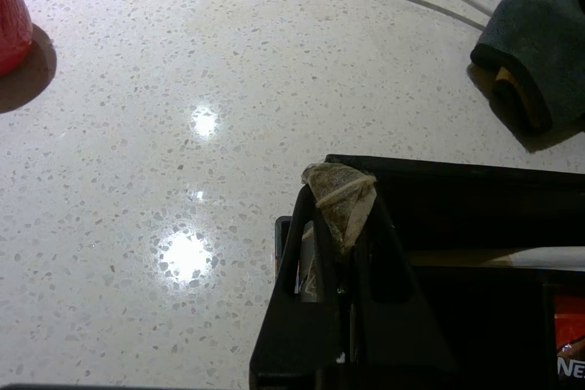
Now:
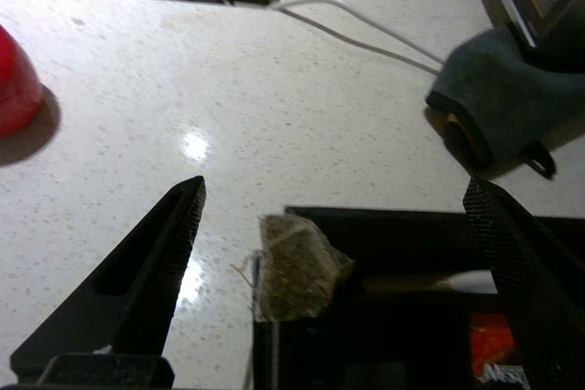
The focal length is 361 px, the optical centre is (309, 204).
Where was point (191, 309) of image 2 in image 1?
[204, 282]
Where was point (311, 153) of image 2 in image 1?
[340, 111]
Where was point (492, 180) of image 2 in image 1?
[544, 150]
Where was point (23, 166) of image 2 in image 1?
[13, 115]
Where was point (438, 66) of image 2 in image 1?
[484, 20]
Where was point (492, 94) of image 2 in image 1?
[551, 48]
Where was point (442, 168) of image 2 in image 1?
[488, 133]
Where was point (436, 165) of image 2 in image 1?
[482, 129]
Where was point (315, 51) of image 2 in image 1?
out of view
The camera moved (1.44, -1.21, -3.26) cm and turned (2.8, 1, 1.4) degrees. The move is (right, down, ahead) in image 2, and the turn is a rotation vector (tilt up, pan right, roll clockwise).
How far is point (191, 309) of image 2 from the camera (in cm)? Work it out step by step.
In image 1: (204, 282)
Lens distortion: small
Corrected for the turn = (204, 282) rotated by (-2.8, -1, -1.4) degrees = (198, 304)
Disparity in x = 198 - 191 = 7 px, too small to triangulate
Depth ≈ 22.1 cm
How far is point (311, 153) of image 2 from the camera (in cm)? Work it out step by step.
In image 1: (340, 111)
Lens distortion: small
Corrected for the turn = (340, 111) rotated by (-2.8, -1, -1.4) degrees = (331, 129)
Disparity in y = 129 - 153 = -24 px
Pixels from centre = 129 - 204 = -75 px
Depth = (focal length × move down - pixels from centre × move ahead) / disparity = (361 × (-1.21) - (-75) × (-3.26)) / (-24) = (-436.81 - 244.5) / (-24) = -681.31 / (-24) = 28.4 cm
